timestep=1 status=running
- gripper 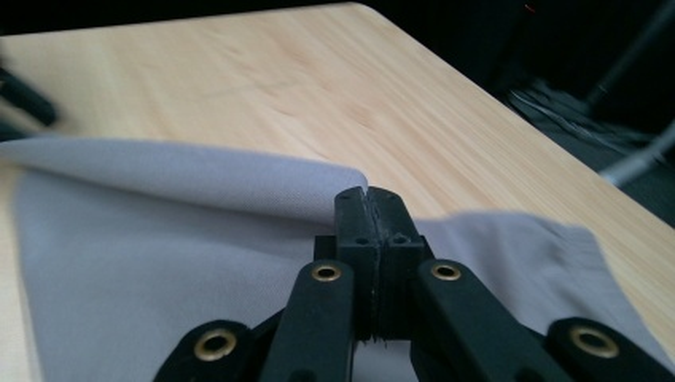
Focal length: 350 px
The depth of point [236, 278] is 21 centimetres.
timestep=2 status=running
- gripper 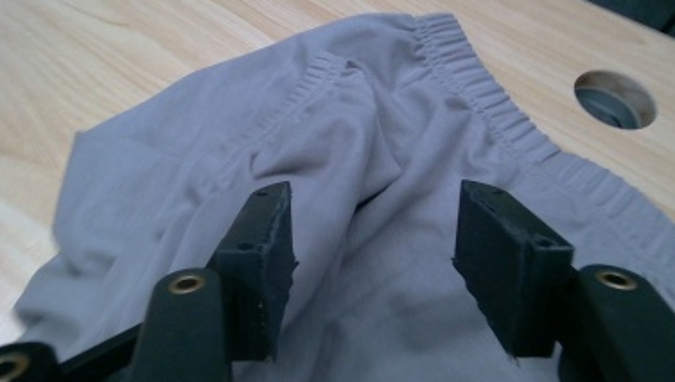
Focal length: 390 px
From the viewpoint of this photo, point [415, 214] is 20 centimetres away.
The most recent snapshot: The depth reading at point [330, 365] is 16 centimetres.
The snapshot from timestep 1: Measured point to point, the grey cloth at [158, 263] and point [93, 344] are 5 centimetres apart.
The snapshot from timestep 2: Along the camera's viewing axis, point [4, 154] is 21 centimetres out.
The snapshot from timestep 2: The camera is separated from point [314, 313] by 17 centimetres.
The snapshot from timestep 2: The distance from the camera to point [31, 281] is 18 centimetres.
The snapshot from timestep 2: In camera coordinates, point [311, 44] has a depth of 24 centimetres.
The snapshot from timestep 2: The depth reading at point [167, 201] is 20 centimetres.
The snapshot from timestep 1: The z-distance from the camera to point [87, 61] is 33 centimetres.
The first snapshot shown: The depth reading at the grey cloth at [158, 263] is 21 centimetres.
